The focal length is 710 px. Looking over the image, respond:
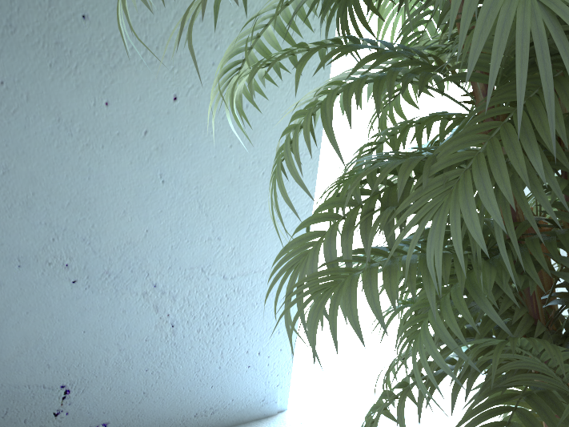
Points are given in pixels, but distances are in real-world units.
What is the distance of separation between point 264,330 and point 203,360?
23cm

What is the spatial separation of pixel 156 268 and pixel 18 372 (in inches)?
21.6

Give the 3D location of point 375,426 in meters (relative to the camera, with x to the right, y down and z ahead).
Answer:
(0.13, 0.31, 1.04)

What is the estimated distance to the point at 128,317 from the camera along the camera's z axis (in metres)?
2.17

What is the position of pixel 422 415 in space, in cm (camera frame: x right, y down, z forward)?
(51, 74, 263)

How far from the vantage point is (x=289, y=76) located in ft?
5.84

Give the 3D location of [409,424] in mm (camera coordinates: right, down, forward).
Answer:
(450, 758, 2574)

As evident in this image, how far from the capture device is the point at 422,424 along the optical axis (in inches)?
101

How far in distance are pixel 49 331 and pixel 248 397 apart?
0.89m

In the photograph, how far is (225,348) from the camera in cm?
244

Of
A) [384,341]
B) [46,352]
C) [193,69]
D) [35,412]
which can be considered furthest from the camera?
[384,341]

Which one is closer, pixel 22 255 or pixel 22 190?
pixel 22 190

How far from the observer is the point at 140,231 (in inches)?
76.9

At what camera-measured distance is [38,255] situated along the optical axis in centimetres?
189

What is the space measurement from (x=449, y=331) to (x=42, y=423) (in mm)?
1777

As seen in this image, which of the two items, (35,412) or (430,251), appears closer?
(430,251)

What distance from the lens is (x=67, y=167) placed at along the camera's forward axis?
5.68ft

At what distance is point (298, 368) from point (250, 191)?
139 centimetres

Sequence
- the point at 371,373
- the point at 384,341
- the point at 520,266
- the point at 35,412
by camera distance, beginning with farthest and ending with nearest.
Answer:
the point at 384,341, the point at 371,373, the point at 35,412, the point at 520,266

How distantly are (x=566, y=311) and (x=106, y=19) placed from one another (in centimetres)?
215

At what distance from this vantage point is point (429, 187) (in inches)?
29.5

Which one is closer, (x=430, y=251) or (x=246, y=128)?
(x=430, y=251)

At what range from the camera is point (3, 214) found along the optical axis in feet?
5.77
